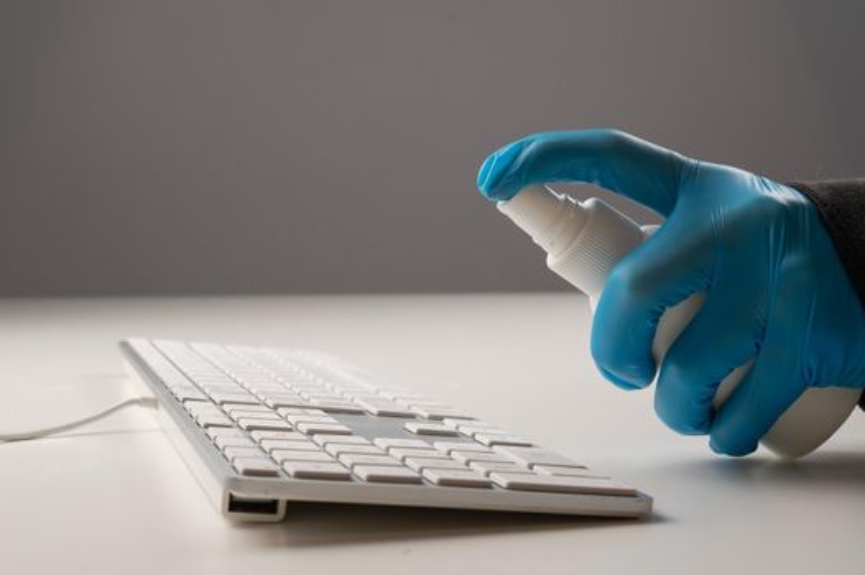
[request] How long is the keyboard key at (561, 483), as best you can tell, in centimeters? Just the number.
[reply] 4.2
[request] Depth reading at the white computer keyboard at (349, 437), in centimeters? Just the number.
[reply] 59.1
